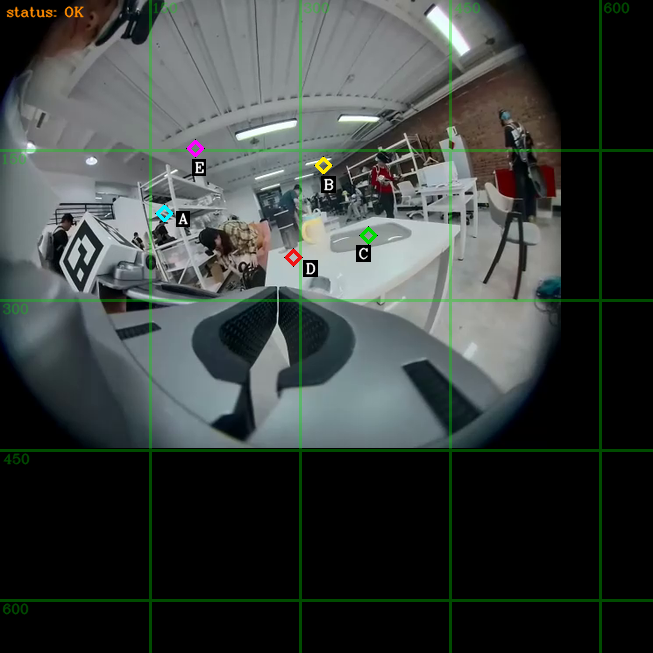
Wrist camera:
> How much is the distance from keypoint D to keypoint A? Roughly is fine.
Around 68 in
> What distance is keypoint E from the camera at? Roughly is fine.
Around 99 in
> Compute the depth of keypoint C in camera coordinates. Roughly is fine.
Around 22 in
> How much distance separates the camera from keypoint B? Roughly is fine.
Around 209 in
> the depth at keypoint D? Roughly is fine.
Around 25 in
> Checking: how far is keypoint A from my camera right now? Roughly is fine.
Around 54 in
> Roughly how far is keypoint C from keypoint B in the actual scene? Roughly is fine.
Around 219 in
